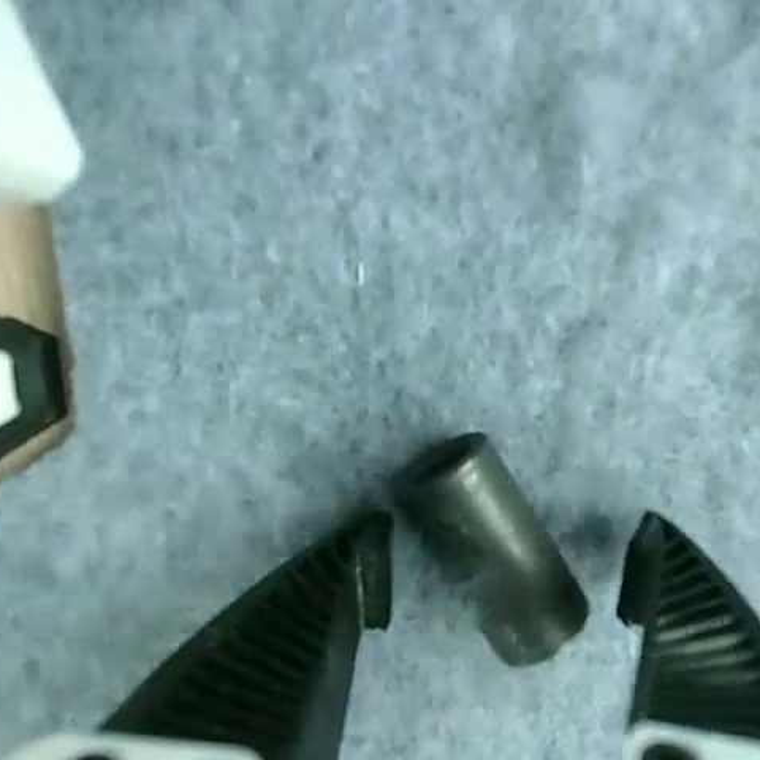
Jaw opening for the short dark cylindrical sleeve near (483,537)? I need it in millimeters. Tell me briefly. roughly 17 mm
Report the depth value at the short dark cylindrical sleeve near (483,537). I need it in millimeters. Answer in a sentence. The short dark cylindrical sleeve near (483,537) sits about 109 mm away.
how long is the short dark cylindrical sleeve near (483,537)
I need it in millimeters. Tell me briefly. Somewhere around 37 mm.
